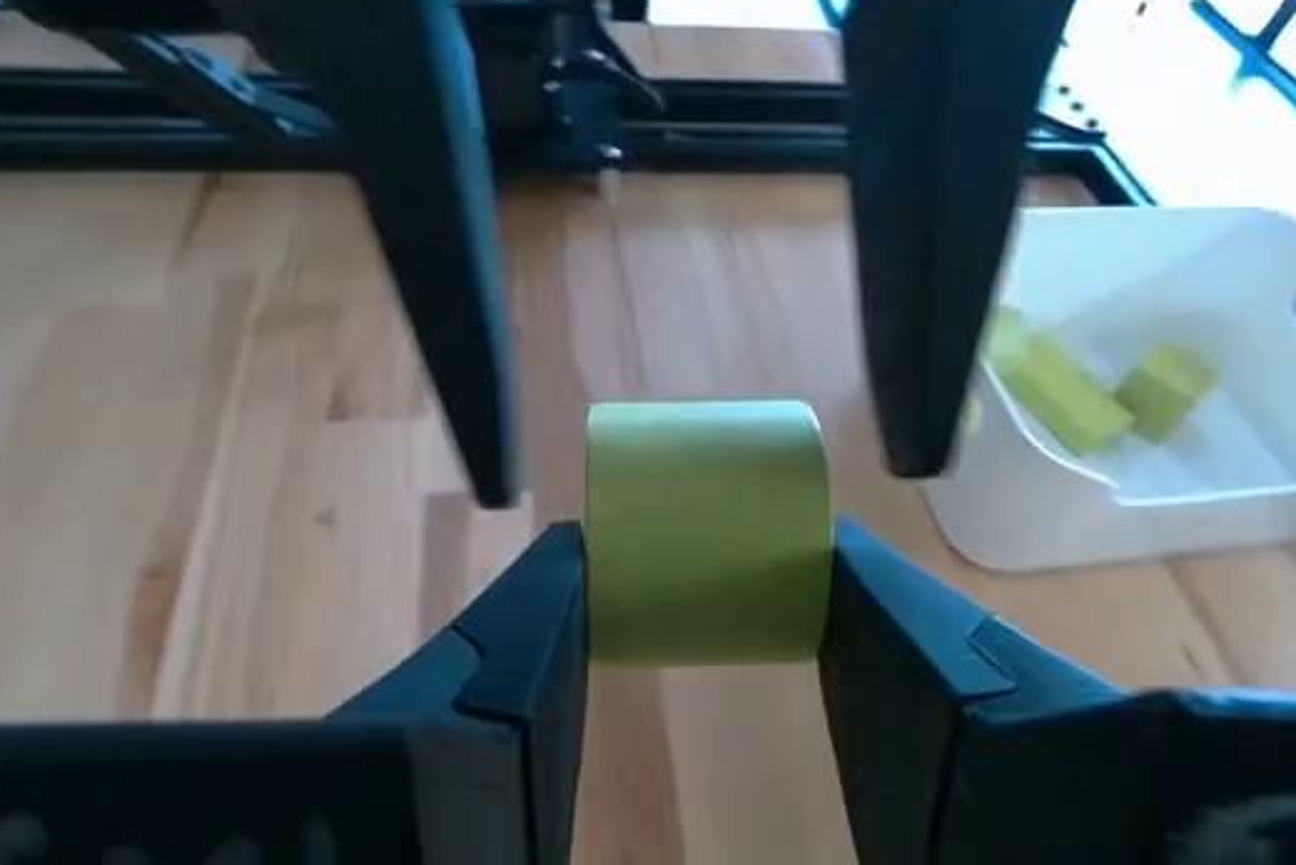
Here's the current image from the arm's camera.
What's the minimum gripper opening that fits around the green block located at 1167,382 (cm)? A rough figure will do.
3 centimetres
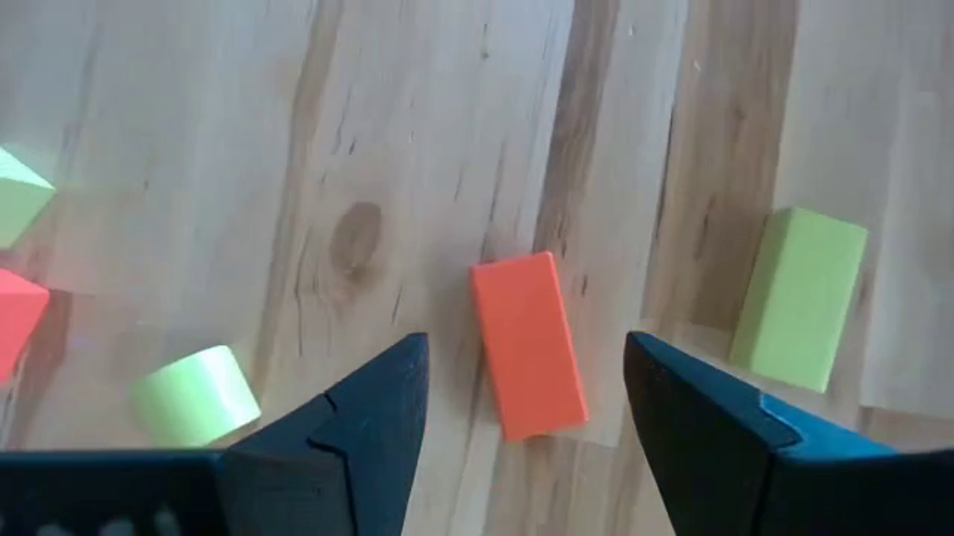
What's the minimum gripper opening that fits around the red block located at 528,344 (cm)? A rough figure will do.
3 centimetres
